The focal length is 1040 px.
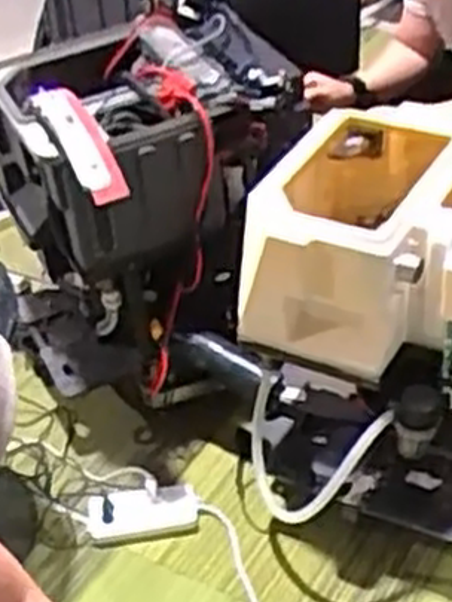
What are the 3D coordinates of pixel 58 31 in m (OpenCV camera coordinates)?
(-0.350, -0.556, 2.244)

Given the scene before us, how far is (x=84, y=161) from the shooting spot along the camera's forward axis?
1.56 m

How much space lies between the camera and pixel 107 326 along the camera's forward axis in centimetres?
188.8

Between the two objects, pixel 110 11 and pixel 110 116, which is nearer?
pixel 110 116

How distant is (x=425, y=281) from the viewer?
1401mm

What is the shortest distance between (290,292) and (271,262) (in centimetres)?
5.0

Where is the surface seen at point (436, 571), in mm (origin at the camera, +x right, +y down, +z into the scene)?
(338, 432, 1635)

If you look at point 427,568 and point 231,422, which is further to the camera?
point 231,422

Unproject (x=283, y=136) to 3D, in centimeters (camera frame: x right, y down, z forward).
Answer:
(9.2, -26.5, 173.4)

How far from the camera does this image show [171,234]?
1771mm

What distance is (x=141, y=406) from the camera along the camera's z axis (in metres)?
1.93

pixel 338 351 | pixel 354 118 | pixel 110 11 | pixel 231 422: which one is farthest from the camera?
pixel 110 11

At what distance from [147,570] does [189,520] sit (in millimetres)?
108

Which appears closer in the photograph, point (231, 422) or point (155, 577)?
point (155, 577)

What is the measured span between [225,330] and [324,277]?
0.42 meters

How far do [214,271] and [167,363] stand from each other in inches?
7.63

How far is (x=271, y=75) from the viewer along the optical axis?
1.74 m

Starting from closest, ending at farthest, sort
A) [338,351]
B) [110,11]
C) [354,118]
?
1. [338,351]
2. [354,118]
3. [110,11]

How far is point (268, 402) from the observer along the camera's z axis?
5.908 ft

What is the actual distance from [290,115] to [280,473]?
59.0cm

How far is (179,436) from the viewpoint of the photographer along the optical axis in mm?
1913

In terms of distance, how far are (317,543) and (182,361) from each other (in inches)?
16.16

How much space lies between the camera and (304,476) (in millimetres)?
1714
